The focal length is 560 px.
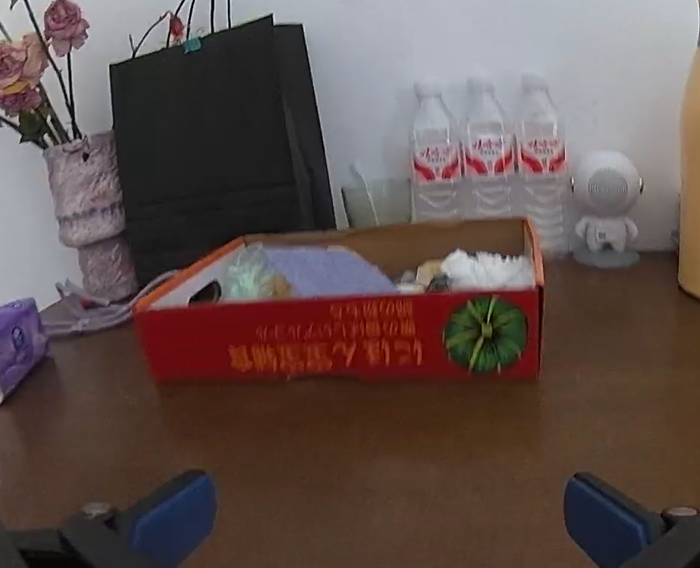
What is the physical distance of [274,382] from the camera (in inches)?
16.85

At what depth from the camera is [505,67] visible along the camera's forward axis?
620 millimetres

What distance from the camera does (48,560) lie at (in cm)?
7.3

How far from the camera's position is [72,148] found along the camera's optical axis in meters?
0.664

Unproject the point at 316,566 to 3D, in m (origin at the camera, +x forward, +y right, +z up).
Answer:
(0.236, -0.017, -0.131)

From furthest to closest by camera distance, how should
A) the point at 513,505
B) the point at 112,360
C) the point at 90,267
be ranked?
the point at 90,267
the point at 112,360
the point at 513,505

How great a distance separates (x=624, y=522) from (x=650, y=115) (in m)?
0.642

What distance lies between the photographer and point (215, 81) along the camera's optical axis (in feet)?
1.989

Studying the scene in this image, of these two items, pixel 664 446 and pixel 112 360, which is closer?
pixel 664 446

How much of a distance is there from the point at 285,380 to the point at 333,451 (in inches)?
4.32

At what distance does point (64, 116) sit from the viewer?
731 mm

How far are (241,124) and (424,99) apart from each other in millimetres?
211

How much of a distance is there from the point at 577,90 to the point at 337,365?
45.6cm

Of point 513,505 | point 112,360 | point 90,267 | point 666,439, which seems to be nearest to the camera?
point 513,505

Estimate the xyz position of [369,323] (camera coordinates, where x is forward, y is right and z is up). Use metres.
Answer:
(0.385, 0.014, -0.027)

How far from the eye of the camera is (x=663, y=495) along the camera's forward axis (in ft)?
0.769

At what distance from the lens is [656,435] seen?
0.931 ft

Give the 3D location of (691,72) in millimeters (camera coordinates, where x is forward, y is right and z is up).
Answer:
(434, 320, 215)

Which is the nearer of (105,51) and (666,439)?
(666,439)

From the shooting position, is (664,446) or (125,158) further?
(125,158)

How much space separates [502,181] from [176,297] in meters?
0.375

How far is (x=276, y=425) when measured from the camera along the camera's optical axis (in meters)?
0.367

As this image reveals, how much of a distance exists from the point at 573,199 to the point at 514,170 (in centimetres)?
8.0
